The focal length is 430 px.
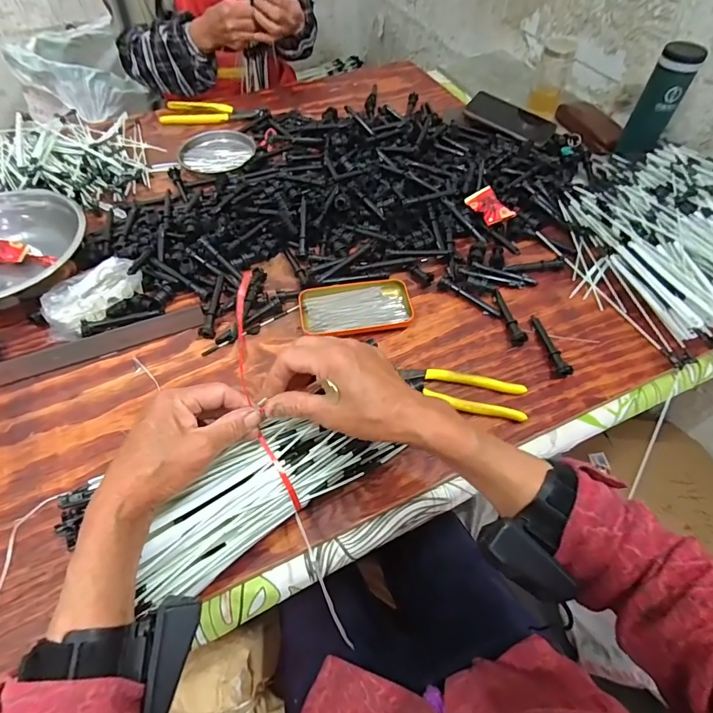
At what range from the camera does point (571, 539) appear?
12.06 inches

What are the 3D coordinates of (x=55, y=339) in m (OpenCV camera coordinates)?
(-0.387, -0.021, 0.551)

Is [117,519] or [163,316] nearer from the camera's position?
[117,519]

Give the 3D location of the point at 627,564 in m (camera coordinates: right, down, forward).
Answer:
(0.186, 0.142, 0.294)

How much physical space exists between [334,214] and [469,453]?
476mm

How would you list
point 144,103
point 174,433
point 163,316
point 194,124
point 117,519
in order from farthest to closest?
point 144,103 → point 194,124 → point 163,316 → point 174,433 → point 117,519

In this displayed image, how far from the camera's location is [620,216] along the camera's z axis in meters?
0.655

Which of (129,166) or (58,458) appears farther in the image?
(129,166)

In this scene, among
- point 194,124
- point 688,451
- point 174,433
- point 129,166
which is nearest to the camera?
point 174,433

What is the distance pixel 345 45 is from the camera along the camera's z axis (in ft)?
5.956

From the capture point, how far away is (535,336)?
22.17 inches

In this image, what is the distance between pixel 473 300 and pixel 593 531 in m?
0.349

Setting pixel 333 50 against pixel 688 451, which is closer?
pixel 688 451

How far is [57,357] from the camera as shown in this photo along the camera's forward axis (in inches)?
21.07

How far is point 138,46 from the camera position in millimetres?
1012

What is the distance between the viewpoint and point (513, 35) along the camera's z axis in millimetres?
1114

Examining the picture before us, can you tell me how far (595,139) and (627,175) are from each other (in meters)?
0.204

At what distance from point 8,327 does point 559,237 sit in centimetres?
79.5

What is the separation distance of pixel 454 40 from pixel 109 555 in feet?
5.143

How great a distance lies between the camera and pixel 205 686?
0.539 metres

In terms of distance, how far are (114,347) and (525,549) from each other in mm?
520

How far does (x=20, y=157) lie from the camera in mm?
762

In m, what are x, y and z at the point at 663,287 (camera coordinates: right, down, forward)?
(0.394, -0.089, 0.550)
